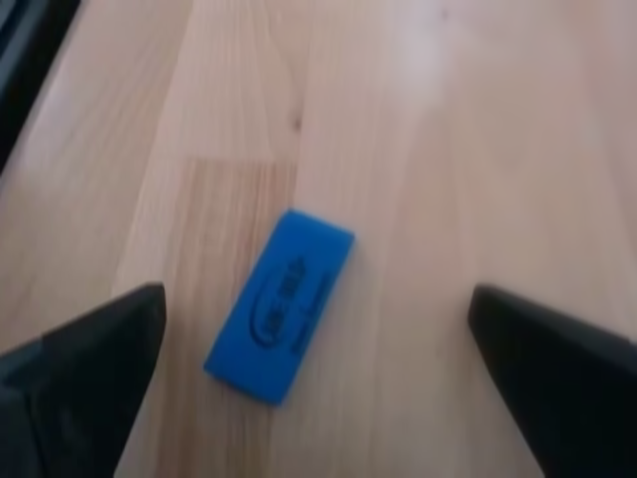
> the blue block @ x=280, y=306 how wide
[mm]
19
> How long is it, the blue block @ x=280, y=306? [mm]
44
